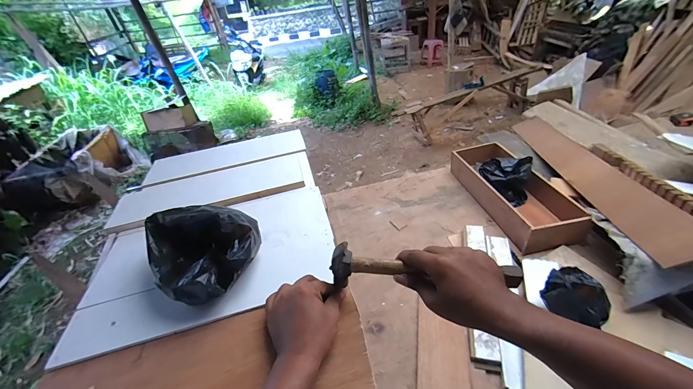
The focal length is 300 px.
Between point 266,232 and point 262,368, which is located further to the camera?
point 266,232

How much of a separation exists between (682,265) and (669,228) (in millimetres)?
187

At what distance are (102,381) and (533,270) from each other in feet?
3.550

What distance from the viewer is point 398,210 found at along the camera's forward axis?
1275 mm

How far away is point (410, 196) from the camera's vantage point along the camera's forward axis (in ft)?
4.358

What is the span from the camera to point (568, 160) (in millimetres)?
1185

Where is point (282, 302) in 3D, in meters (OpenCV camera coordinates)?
(-0.085, 0.143, 0.391)

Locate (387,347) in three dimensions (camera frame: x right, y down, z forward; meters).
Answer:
(0.117, 0.439, 0.844)

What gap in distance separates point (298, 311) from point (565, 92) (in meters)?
2.029

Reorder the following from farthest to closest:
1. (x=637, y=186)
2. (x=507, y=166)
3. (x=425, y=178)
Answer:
(x=425, y=178), (x=507, y=166), (x=637, y=186)

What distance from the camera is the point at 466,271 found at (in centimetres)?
35.4

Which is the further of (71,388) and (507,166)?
(507,166)

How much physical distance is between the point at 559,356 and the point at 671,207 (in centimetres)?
84.2

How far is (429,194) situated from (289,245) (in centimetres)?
89.0

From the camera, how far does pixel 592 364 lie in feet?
0.990

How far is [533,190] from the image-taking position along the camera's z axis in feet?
3.697

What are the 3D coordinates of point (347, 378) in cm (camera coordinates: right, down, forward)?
(0.1, 22.9, 36.6)

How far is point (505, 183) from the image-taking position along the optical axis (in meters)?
1.181

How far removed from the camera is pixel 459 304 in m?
0.347

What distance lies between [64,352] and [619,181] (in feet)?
4.698

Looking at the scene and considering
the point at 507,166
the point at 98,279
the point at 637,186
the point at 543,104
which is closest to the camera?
the point at 98,279

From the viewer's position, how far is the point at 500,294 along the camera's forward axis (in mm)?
348

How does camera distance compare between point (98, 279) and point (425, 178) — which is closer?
point (98, 279)
